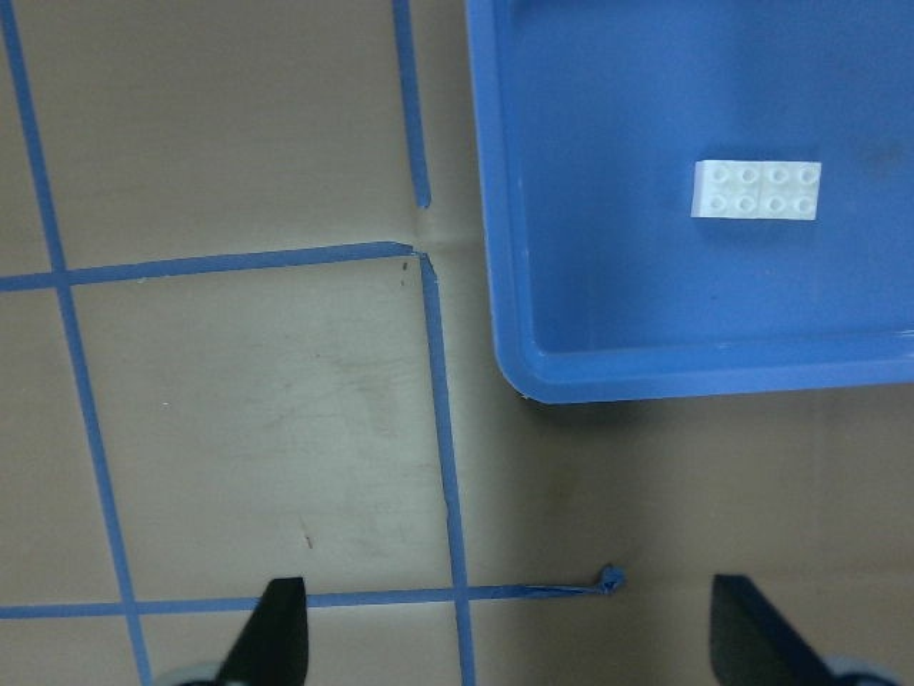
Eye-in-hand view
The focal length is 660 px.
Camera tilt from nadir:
12°
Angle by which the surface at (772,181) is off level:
8°
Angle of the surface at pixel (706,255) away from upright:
89°
